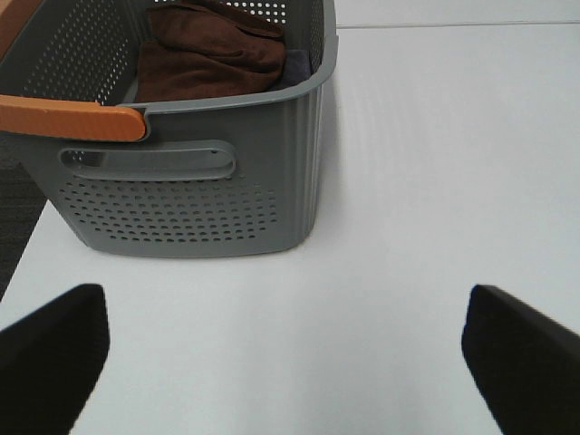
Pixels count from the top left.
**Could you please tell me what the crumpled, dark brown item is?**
A piece of fabric

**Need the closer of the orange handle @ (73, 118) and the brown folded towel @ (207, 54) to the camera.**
the orange handle

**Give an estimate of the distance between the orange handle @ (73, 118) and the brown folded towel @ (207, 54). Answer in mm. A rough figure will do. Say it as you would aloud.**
two hundred sixty-four millimetres

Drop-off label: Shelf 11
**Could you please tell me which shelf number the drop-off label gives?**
The label gives shelf 11.

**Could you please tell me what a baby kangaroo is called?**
A joey

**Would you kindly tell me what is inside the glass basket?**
The basket is not glass but appears to be plastic, and it holds crumpled fabric.

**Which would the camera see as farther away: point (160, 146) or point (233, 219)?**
point (233, 219)

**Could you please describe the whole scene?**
A plastic basket with perforated sides stands on a pale, plain surface, with crumpled fabric inside it. The basket is grey with orange parts along its rim, and the fabric is mostly dark brown. Two black gripper fingers reach in from the lower corners, and the surface between them is empty.

